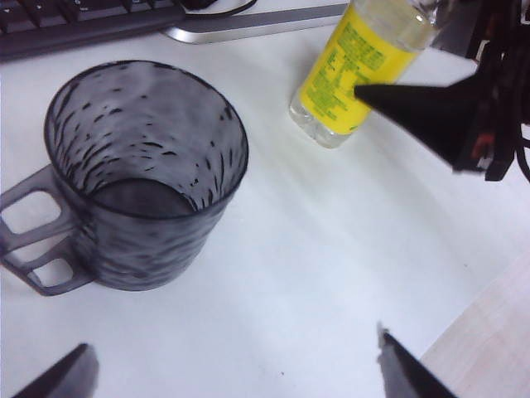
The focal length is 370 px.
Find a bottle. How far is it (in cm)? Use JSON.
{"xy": [352, 79], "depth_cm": 25.9}
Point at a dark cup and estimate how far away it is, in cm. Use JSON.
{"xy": [145, 174], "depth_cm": 23.8}
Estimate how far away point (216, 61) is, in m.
0.32
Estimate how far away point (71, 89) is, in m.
0.15
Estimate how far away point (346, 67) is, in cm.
25.6
